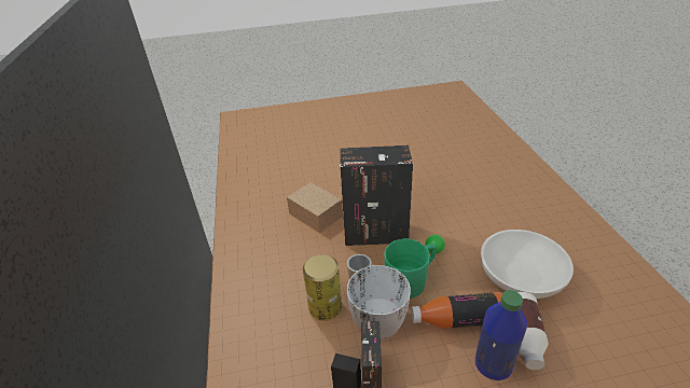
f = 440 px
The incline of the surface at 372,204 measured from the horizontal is 90°.
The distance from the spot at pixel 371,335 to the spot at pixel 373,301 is 7 in.
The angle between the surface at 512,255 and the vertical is 64°.
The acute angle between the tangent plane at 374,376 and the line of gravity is 0°.
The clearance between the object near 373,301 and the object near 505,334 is 5 in.
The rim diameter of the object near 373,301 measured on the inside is 4 in.
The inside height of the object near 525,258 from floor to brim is 2 in.
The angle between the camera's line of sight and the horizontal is 38°.
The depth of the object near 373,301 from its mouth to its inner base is 3 in.
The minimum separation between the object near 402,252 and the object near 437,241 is 1 in.
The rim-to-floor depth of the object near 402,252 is 3 in.
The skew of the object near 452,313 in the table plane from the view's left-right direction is 4°.
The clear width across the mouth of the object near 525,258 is 7 in.
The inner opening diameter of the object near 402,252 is 3 in.
